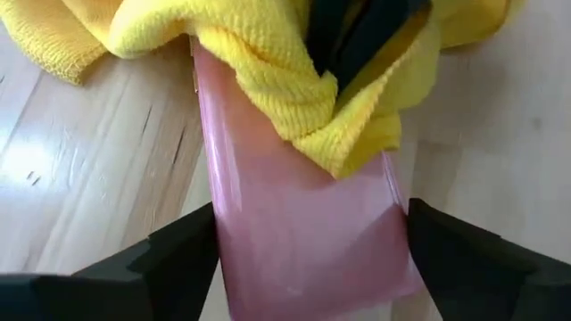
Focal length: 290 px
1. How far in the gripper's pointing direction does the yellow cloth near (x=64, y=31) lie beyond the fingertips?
5.3 centimetres
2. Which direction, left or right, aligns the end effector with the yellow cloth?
left
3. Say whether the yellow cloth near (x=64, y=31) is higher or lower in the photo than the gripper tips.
higher
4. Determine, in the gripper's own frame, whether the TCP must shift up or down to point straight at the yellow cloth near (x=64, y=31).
up
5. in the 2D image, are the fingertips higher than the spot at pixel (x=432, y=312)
yes
